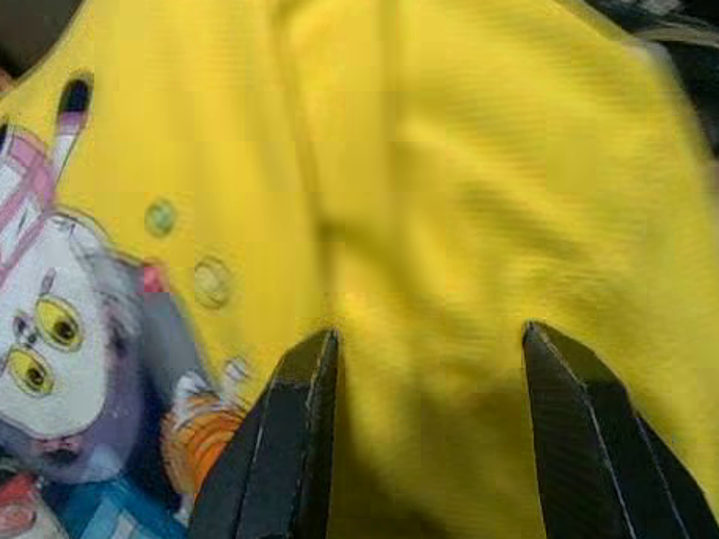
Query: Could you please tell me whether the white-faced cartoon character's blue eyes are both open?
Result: The white-faced character's eyes are actually yellow rather than blue, and both are open.
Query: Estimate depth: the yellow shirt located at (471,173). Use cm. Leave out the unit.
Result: 12.8
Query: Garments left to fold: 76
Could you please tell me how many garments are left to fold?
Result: 76 garments
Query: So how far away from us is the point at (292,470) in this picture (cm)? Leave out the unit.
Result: 7.8
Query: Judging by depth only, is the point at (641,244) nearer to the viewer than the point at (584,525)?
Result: no
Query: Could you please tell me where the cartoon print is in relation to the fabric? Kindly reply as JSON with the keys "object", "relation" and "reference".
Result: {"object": "cartoon print", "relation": "on", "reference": "yellow fabric"}
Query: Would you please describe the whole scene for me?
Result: A piece of bright, wrinkled cloth fills most of the view, with a colorful cartoon print along the left side. Two dark gripper fingers reach in from the bottom, spread apart in front of the cloth. The picture is somewhat blurry, and the background at the upper corners is dark.
